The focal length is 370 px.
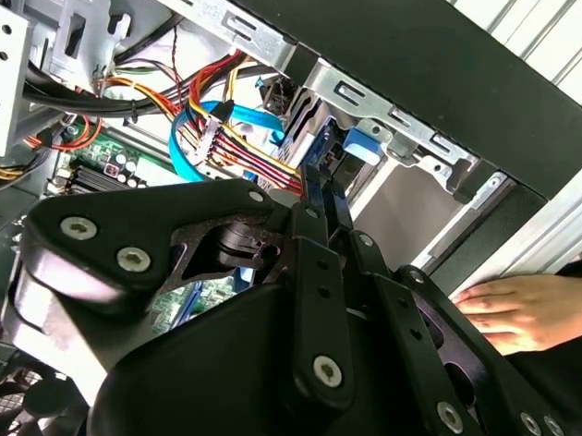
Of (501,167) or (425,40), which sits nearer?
(425,40)

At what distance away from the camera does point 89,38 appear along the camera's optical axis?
8.93 inches

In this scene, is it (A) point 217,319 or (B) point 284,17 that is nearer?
(A) point 217,319

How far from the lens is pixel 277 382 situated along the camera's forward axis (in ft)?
0.22

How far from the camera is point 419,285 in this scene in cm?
11.7

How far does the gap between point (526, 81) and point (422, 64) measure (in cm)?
4.1

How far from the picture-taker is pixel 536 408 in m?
0.08

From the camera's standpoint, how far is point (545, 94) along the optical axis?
5.48 inches

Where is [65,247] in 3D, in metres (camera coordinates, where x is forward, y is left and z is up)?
(0.065, 0.040, -0.005)

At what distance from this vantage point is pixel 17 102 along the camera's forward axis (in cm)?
14.8

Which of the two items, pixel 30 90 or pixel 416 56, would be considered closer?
pixel 416 56

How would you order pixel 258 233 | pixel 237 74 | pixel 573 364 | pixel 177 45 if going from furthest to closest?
pixel 573 364, pixel 177 45, pixel 237 74, pixel 258 233

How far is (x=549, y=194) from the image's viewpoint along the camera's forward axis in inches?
6.37

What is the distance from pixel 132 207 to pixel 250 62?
0.564ft

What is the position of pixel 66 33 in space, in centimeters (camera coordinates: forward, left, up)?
(22.4, 13.9, 11.4)

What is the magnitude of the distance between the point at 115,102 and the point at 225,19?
0.15 m

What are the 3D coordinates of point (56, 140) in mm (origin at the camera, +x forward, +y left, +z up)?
(290, 188, 62)

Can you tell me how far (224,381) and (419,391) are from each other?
3.7 centimetres

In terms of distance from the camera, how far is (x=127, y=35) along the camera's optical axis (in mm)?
277

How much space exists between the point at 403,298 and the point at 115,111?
0.23m

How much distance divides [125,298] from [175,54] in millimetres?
268

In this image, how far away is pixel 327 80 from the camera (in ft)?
0.46

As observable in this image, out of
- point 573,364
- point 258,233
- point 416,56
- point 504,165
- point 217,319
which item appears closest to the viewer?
point 217,319
